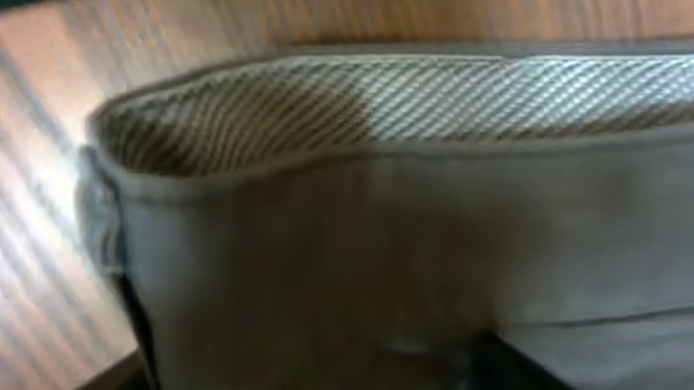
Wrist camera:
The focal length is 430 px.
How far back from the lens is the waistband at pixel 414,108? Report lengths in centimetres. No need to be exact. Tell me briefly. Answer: The range from the camera to the waistband at pixel 414,108 is 8 centimetres.
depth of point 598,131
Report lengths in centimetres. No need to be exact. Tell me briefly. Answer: Point 598,131 has a depth from the camera of 8 centimetres.
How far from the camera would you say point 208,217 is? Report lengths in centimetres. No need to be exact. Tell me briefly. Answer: The distance between the lens and point 208,217 is 8 centimetres.
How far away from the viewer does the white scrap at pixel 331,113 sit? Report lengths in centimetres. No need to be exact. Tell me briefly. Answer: I can't answer that: there isn't a white scrap in the photo.
